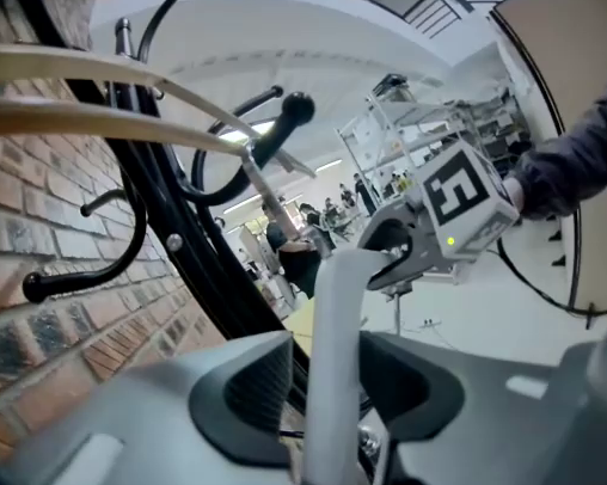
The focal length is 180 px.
[request] Tell me how far into the scene the spot at (396, 182) sits, measured from the camera. Use metres. Answer in a sentence.
[reply] It's 1.62 m away.
[request] Is the spot at (353, 127) nearer the camera than the spot at (412, 263), or is it the reverse? Answer in a sentence.
[reply] It looks like the spot at (412, 263) is nearer.
[request] the depth at the spot at (390, 272)? Use metres. Answer in a sentence.
[reply] The depth is 0.19 m.
[request] The spot at (361, 130) is further than the spot at (380, 384) by how much? Use metres. Answer in a sentence.
[reply] My estimate is 1.46 m.
[request] camera to the spot at (232, 102) distance pls
Use metres. Answer in a sentence.
[reply] It's about 1.79 m away.
[request] How long would a straight line from the spot at (396, 182) to the spot at (353, 127) be? Use metres. Tell me briefly.
[reply] Around 0.71 m.
